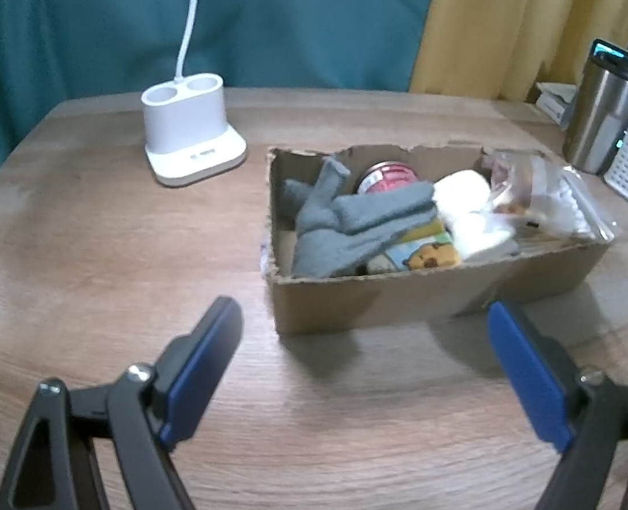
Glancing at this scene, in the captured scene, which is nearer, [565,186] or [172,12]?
[565,186]

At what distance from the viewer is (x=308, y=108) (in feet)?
1.46

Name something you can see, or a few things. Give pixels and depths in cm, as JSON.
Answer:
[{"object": "tumbler", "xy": [600, 120], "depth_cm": 31.1}, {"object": "cardboard box", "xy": [422, 291], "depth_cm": 19.4}]

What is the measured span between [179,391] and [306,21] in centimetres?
47.4

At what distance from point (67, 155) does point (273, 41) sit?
31.9cm

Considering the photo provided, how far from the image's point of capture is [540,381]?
0.07 m

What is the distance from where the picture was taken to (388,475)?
169mm

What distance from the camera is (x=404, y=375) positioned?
21.0 cm

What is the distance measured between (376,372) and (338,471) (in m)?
0.07

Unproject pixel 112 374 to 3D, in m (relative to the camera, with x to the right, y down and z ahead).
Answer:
(-0.137, 0.083, 0.200)

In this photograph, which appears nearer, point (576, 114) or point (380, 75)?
point (576, 114)

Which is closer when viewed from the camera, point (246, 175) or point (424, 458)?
point (424, 458)

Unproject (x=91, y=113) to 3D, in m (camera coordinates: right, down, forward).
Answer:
(-0.345, -0.196, 0.425)

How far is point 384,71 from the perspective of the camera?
47.3 cm

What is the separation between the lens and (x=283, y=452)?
0.586 ft

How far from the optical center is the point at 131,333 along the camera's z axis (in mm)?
222

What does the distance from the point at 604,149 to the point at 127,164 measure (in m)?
0.59

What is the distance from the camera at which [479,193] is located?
252 mm
